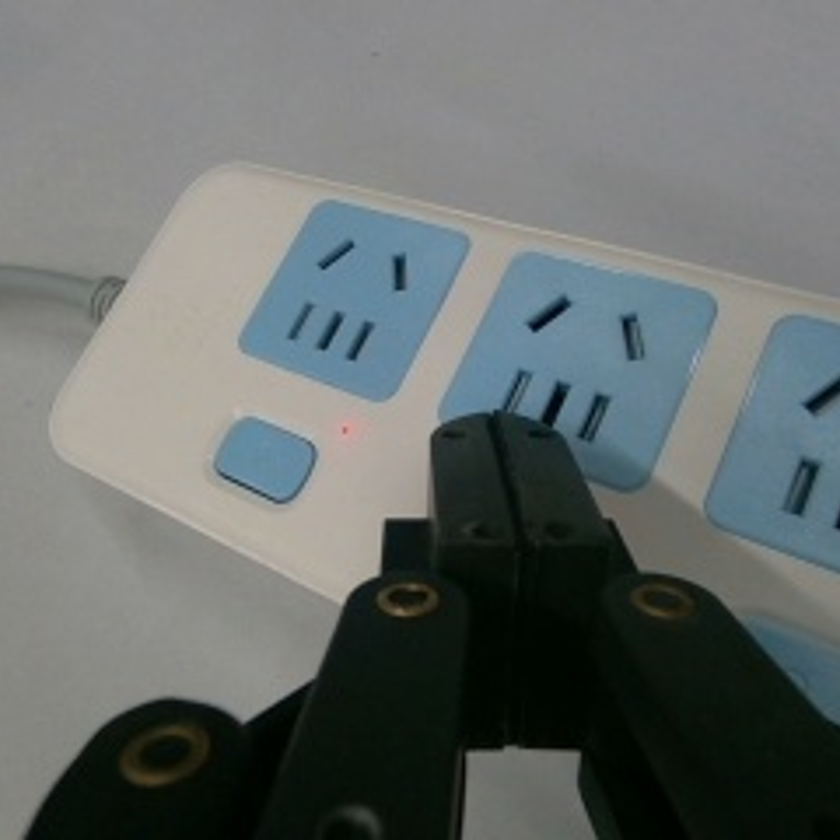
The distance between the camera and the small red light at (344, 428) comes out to 12.5 cm.
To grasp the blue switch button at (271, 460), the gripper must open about 1.2 cm.
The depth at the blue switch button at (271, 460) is 12.7 cm.
